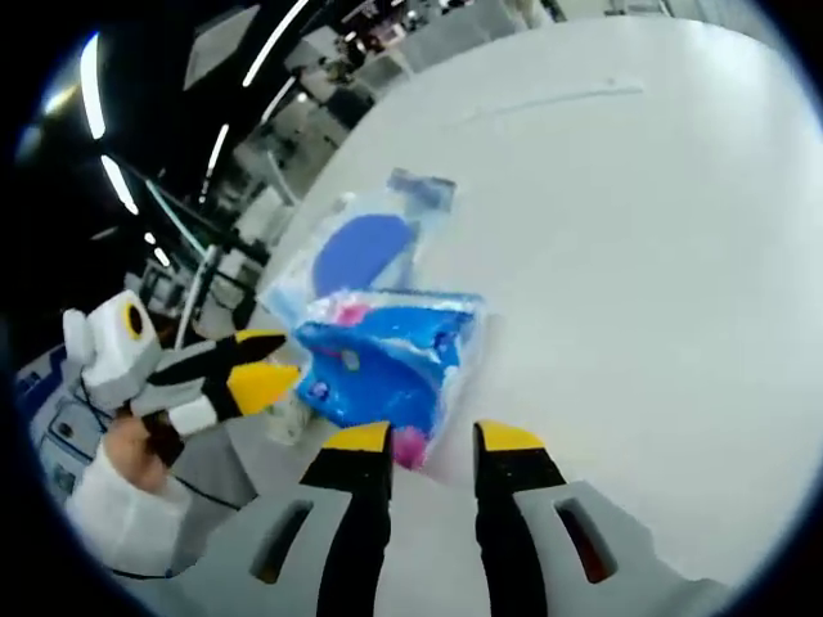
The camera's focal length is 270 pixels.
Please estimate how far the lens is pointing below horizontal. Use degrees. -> 43
